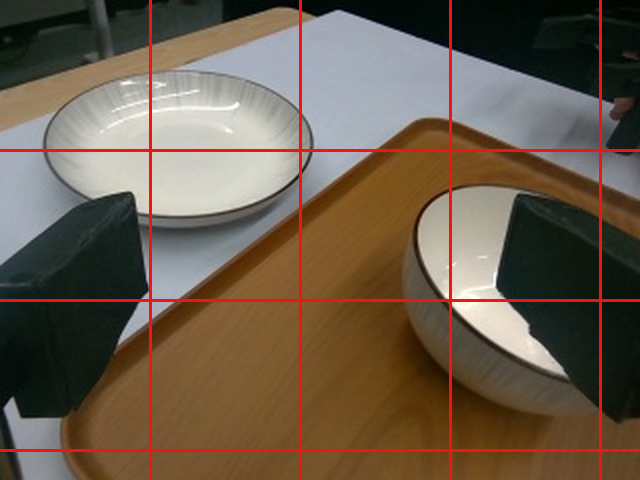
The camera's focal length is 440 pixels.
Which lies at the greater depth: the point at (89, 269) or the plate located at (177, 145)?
the plate located at (177, 145)
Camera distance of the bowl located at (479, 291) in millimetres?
250 mm
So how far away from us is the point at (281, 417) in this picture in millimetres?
198 mm
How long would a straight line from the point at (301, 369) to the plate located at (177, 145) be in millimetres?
206 mm
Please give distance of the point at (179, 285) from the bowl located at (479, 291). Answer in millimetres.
170 mm
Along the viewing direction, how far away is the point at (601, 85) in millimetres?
325 mm
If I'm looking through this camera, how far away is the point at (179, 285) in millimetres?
243 mm
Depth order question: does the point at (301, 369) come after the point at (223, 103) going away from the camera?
nope
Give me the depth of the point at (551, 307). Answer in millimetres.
88 mm
